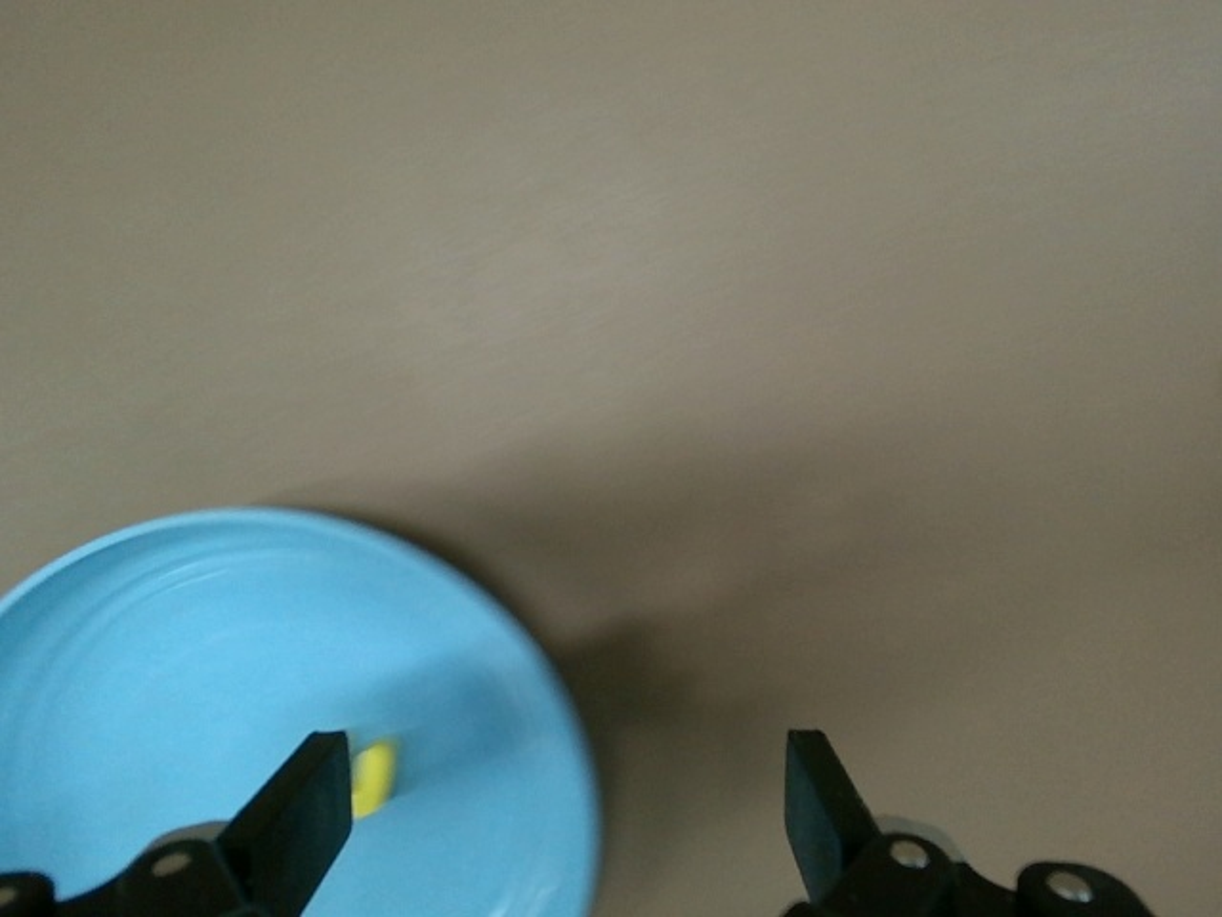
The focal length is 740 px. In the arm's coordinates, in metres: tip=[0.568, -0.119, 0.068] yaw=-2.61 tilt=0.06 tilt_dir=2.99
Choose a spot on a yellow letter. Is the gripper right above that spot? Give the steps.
Yellow letter: at (373, 778)
Spot straight below the gripper: (574, 632)
Gap right in the image: about -0.063 m
Gap up in the image: about -0.041 m
Image right, in the arm's axes = (cos(yaw), sin(yaw)) = (cos(-2.61), sin(-2.61)) = (-0.862, -0.507)
Image up, in the arm's axes = (-sin(yaw), cos(yaw)) = (0.507, -0.862)
Move = gap right * image right + gap up * image up = -0.063 * (-0.862, -0.507) + (-0.041) * (0.507, -0.862) = (0.034, 0.067) m
New position = tip + move = (0.568, -0.119) + (0.034, 0.067) = (0.602, -0.052) m
Length of the move = sqrt(0.034^2 + 0.067^2) = 0.075 m
Lined up (within 0.02 m)? 0.075 >= 0.02, so no
